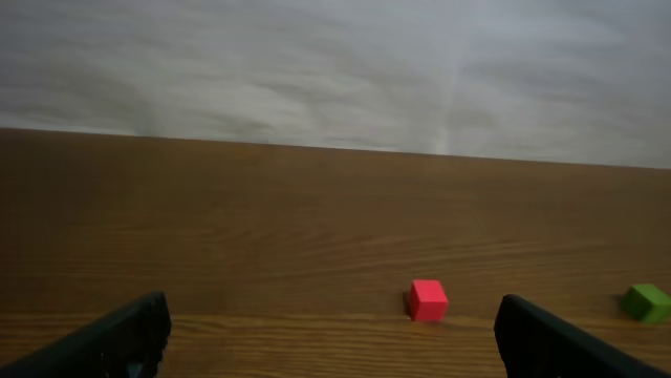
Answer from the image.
1. Confirm or deny: the red cube at x=427, y=298 is wider than 6 centimeters. Return JSON.
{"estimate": false}
